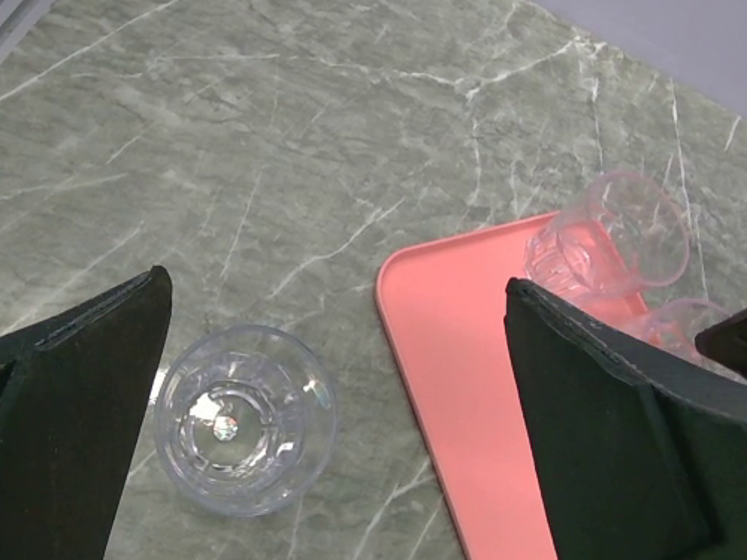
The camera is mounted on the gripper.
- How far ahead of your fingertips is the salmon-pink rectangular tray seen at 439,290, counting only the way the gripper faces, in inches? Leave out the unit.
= 5.9
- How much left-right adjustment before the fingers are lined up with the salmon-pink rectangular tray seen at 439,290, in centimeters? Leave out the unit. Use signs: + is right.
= +6.2
